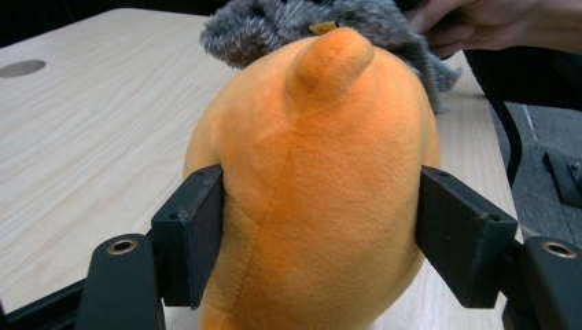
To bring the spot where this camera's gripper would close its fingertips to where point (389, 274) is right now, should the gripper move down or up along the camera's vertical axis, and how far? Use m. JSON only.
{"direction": "down", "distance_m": 0.023}

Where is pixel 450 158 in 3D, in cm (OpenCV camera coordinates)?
(12.5, -0.5, 23.3)

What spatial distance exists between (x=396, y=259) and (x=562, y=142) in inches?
67.26

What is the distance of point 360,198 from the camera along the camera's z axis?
77mm

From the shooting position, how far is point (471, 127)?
0.865 feet

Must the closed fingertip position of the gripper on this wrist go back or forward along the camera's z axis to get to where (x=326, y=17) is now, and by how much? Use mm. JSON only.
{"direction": "forward", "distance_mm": 36}

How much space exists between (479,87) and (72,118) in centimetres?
40.9

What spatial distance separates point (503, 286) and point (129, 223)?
0.631 feet

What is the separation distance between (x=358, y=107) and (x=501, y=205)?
7.00 inches

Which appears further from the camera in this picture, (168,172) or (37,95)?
(37,95)

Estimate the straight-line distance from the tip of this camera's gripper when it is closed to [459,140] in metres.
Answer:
0.19

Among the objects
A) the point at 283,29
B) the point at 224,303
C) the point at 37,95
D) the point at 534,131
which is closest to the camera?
the point at 224,303

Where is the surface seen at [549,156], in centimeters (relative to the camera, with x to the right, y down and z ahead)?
(108.4, -3.9, 123.9)

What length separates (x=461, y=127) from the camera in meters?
0.26

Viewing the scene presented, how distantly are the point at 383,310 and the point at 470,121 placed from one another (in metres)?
0.24

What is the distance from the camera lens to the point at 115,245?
0.06 metres

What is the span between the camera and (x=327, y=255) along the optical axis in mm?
77

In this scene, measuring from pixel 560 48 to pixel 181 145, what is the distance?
0.32 meters

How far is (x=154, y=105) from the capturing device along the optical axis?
29.0 centimetres

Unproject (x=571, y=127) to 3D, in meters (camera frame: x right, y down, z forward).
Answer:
(1.324, -0.180, 1.396)

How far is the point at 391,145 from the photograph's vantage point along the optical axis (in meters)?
0.08

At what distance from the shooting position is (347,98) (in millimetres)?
76

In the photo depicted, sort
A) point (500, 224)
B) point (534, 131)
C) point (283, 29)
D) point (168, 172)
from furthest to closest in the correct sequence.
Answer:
point (534, 131), point (168, 172), point (283, 29), point (500, 224)

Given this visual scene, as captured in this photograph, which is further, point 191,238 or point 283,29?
point 283,29

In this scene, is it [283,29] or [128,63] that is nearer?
[283,29]

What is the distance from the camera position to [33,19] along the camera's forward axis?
1.47m

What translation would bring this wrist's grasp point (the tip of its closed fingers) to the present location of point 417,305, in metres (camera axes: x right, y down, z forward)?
(0.054, 0.063, 0.036)
